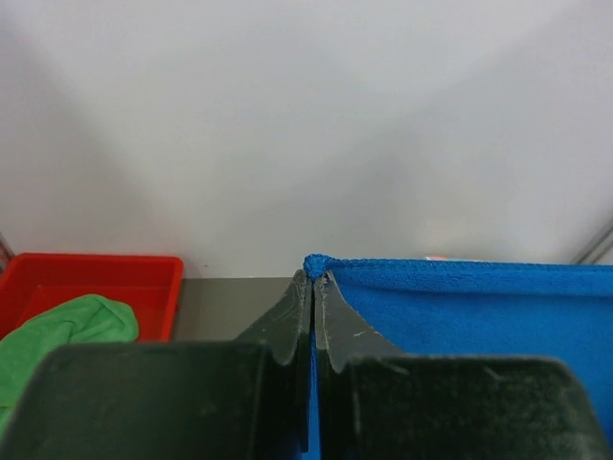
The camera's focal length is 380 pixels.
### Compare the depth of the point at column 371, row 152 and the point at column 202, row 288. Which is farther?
point at column 202, row 288

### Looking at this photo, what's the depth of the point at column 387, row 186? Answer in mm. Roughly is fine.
650

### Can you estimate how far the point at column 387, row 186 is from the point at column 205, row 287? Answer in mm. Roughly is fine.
407

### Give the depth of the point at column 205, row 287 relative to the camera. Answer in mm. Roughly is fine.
753

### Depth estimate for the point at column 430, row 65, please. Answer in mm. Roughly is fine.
506

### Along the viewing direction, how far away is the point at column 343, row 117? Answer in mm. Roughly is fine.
547

